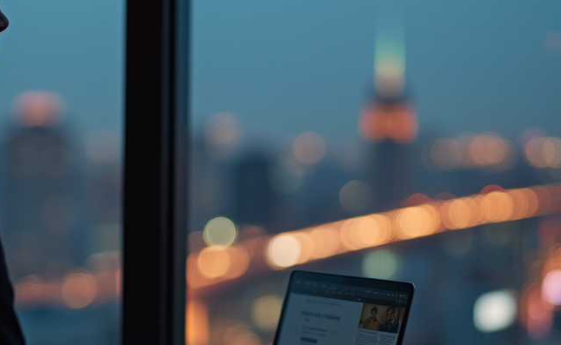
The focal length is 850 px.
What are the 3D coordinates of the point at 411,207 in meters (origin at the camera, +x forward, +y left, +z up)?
(1.83, -0.27, -0.07)

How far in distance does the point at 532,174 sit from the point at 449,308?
0.32 m

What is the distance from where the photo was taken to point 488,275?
1.82 m

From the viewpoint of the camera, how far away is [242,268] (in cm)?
188

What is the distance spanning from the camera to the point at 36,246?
199cm

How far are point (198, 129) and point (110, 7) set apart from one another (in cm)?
34

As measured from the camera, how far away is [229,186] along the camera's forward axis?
1904mm

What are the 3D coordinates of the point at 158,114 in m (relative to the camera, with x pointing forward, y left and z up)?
(1.78, 0.26, 0.12)

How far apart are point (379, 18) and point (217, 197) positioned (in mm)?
518

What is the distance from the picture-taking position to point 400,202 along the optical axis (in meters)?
1.83

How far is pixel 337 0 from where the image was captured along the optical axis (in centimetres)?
184

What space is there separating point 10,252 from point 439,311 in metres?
1.00

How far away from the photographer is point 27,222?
2008 millimetres

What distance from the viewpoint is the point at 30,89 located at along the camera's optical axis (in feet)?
6.55

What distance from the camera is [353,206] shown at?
1837mm

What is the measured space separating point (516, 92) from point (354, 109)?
1.05 ft

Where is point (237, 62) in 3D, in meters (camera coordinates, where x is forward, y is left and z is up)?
(1.88, 0.09, 0.24)

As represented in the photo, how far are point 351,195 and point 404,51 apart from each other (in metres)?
0.32
